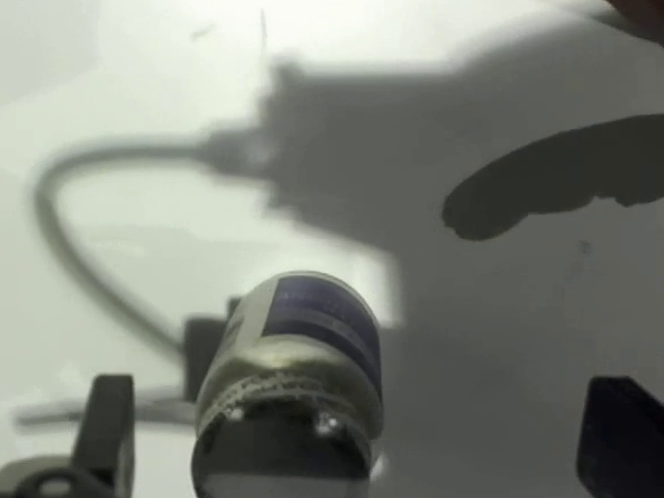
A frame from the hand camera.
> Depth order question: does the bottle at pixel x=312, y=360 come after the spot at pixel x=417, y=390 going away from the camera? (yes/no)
No.
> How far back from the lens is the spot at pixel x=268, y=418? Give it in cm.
I'd estimate 18 cm.
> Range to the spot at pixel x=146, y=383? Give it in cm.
27 cm from the camera.
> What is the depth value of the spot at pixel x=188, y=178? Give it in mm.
254 mm or so.
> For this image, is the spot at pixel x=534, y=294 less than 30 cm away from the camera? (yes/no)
Yes.
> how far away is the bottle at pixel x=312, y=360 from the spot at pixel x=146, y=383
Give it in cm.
It's about 9 cm.
